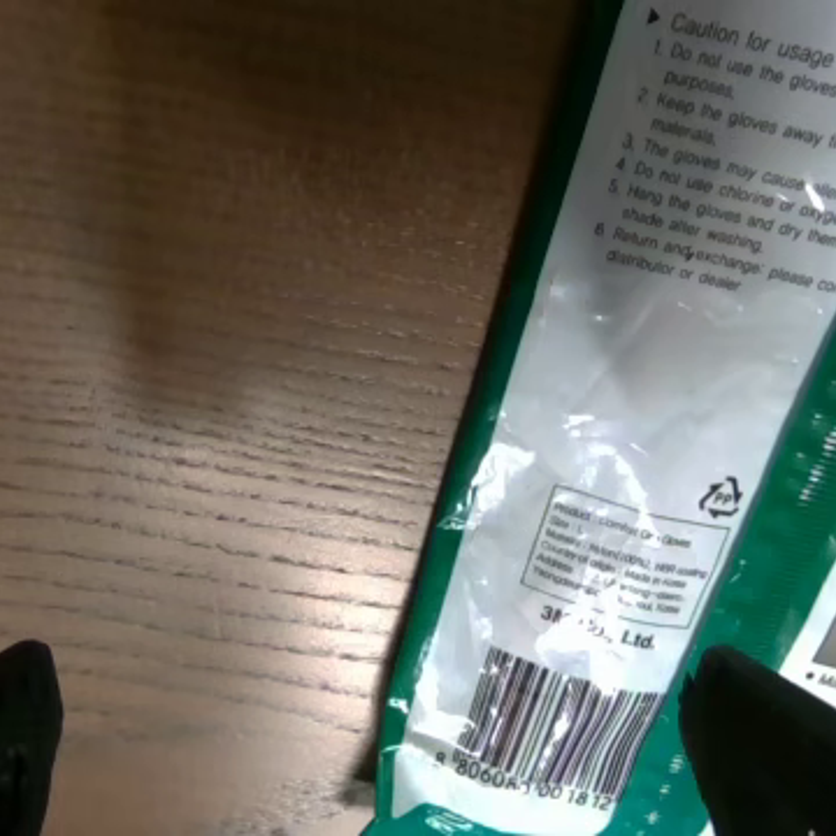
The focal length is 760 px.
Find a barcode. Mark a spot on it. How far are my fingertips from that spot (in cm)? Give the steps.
Where the fingertips would meet: at (359, 686), depth ≈ 9.5 cm
Barcode: at (556, 732), depth ≈ 15.8 cm
Forward = object depth − fingertip depth = 15.8 − 9.5 = 6.3 cm
Right of the fingertips ≈ 4.1 cm
Down from the fingertips ≈ 3.2 cm
Total distance = √(forward² + right² + down²) = √(6.3² + 4.1² + 3.2²) = 8.2 cm
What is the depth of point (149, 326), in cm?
13.7
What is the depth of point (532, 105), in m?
0.13
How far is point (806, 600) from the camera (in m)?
0.14
